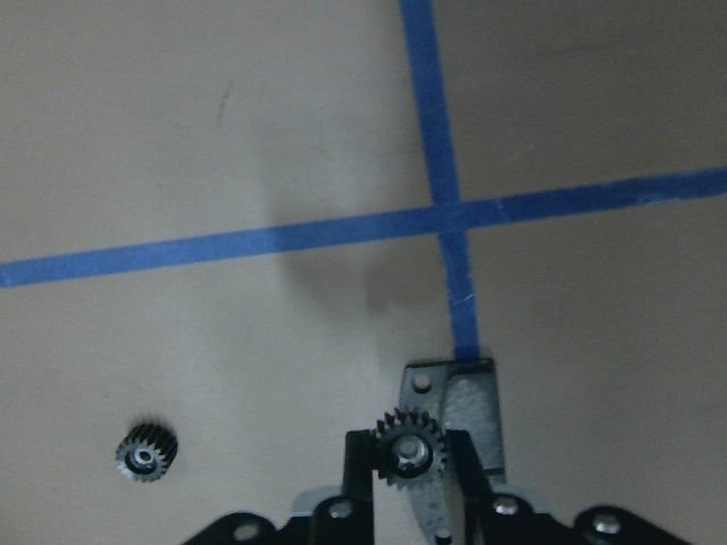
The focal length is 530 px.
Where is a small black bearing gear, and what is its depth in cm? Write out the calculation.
Location: (148, 451)
Edge pixels: (131, 479), (161, 426)
Size in the image = √((161 − 131)² + (479 − 426)²) = 61 px
Actual size ≈ 2.4 cm
Depth = focal length × actual size / size in the image = 530 × 2.4 / 61 = 20.9 cm
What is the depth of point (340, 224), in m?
0.190
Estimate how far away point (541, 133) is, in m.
0.177
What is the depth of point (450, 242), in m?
0.191
